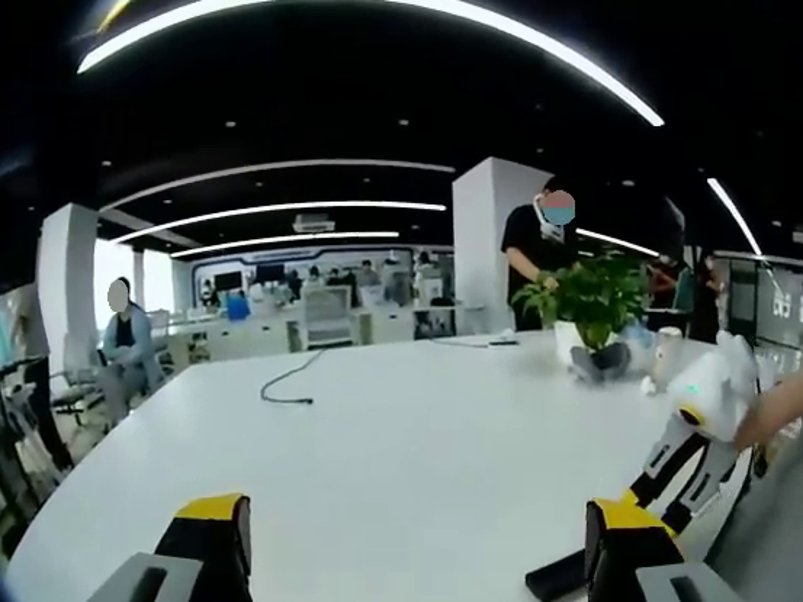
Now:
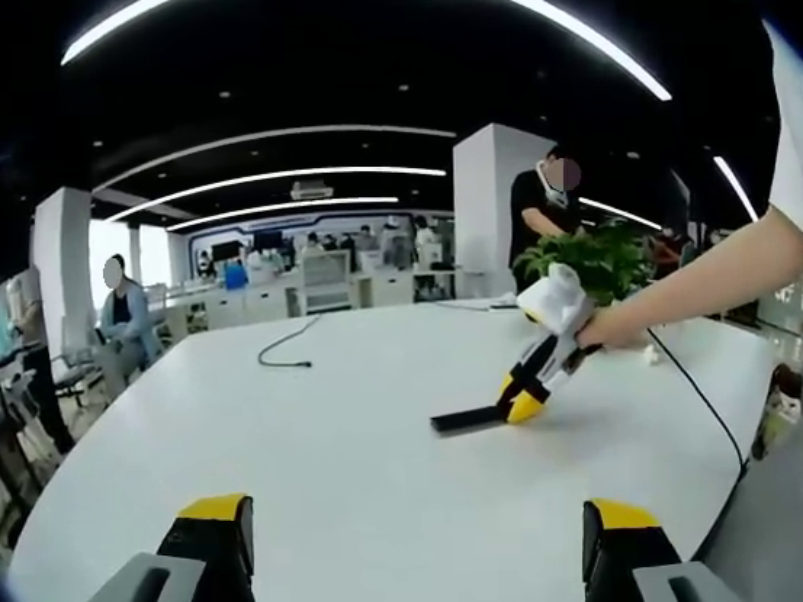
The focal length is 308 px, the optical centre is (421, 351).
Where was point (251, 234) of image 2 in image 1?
[254, 265]
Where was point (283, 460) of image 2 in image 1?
[286, 494]
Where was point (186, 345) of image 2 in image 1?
[188, 375]
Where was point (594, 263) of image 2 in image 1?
[591, 298]
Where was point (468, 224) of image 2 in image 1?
[467, 258]
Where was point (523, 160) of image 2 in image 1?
[520, 194]
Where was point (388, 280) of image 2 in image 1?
[389, 316]
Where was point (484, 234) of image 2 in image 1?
[483, 268]
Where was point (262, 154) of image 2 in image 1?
[266, 185]
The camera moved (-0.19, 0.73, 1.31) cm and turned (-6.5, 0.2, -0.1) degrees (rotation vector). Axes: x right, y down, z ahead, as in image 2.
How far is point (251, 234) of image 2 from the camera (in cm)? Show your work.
Match in image 1: (254, 265)
Lens distortion: too large to triangulate
Depth ≈ 454.4 cm
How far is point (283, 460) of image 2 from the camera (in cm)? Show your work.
Match in image 1: (286, 494)
Lens distortion: too large to triangulate
Depth ≈ 31.0 cm
